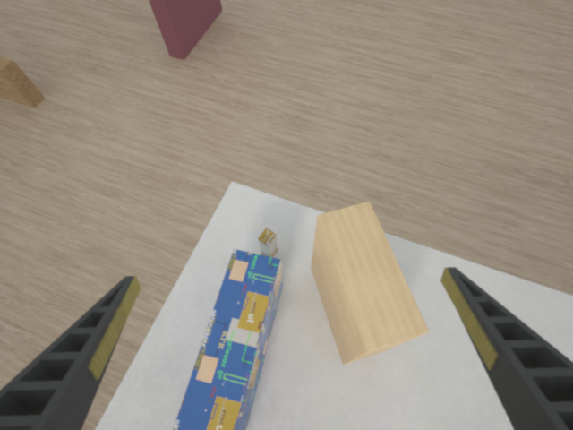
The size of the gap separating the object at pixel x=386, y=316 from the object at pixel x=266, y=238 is 0.063 m.
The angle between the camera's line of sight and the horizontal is 63 degrees.
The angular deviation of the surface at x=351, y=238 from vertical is 90 degrees.
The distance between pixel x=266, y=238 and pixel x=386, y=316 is 0.228 m.
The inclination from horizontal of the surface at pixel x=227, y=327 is 0 degrees.
